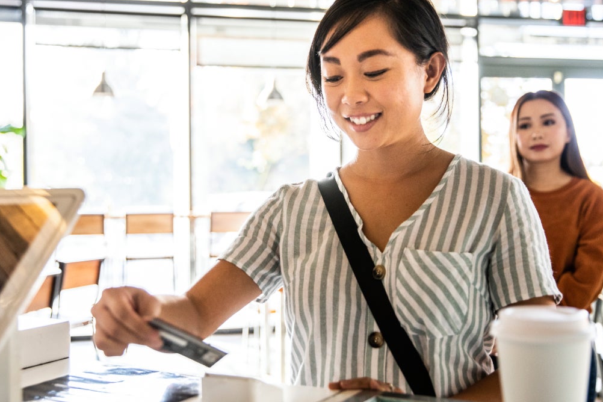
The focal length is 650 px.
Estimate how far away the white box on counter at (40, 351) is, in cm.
106.2
